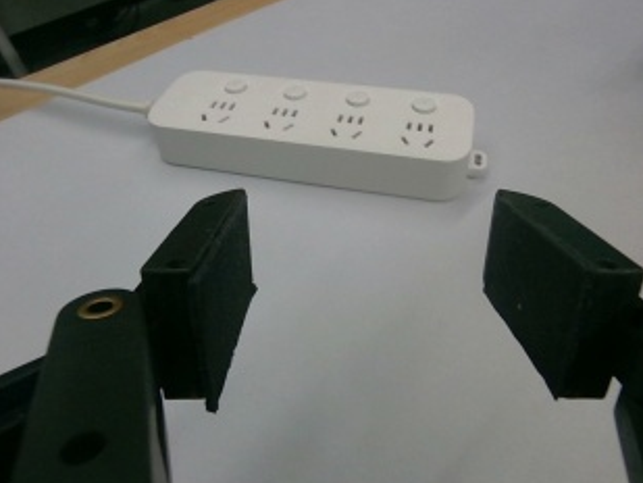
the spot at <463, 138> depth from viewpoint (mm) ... 259
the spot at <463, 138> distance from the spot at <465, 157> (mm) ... 15
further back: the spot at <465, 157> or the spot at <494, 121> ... spot at <494, 121>
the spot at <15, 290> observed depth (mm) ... 249
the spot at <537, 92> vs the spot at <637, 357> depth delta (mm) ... 266
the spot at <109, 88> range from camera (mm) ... 378
